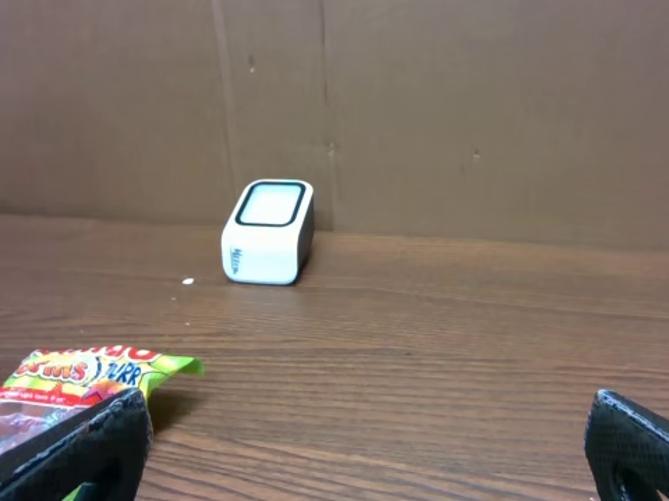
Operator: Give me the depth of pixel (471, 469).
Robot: 29.0 cm.
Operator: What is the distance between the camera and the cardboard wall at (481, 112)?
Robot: 55.1 cm.
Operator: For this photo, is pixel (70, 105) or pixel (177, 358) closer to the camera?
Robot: Pixel (177, 358).
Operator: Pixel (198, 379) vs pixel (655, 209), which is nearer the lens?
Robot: Pixel (198, 379).
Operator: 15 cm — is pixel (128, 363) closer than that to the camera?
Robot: No.
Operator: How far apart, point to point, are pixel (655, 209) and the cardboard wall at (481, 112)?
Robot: 25.5 cm.
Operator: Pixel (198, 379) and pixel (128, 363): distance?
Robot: 7.5 cm.
